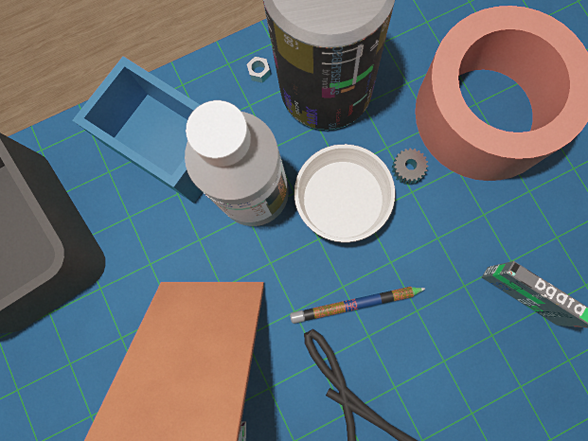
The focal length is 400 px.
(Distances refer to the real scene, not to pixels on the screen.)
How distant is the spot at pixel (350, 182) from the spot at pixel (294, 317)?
approx. 11.1 cm

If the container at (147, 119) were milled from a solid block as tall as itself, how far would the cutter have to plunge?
approx. 3.8 cm

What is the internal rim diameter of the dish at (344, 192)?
approx. 6.7 cm

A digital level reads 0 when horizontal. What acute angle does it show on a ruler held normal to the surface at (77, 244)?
approx. 0°

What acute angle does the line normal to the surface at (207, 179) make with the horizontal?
approx. 33°

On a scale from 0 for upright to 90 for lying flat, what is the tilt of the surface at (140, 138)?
approx. 90°

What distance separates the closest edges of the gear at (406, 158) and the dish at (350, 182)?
approx. 1.0 cm

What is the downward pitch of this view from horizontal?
approx. 77°

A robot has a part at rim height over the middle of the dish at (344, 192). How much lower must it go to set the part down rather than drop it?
approx. 1.9 cm

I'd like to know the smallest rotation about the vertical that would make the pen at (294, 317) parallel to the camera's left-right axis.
approx. 12°

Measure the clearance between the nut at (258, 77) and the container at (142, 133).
approx. 5.2 cm

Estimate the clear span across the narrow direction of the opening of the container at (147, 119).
approx. 4.6 cm

